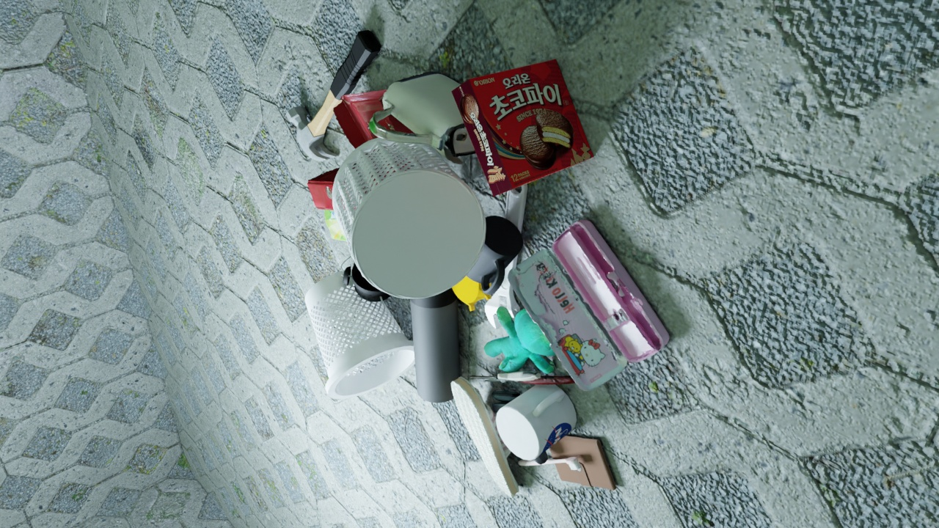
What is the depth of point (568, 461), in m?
1.119
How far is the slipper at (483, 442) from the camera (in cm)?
119.8
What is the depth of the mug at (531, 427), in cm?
105.0
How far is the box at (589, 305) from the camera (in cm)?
91.4
